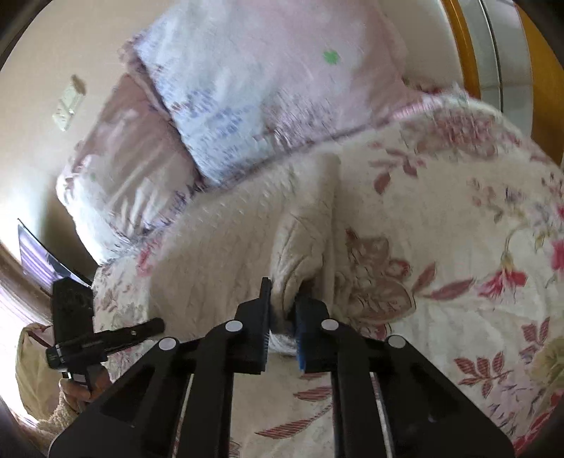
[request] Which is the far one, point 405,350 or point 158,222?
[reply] point 158,222
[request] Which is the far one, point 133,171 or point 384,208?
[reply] point 133,171
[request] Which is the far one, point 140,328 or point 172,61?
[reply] point 172,61
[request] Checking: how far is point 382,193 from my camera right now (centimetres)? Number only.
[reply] 21.7
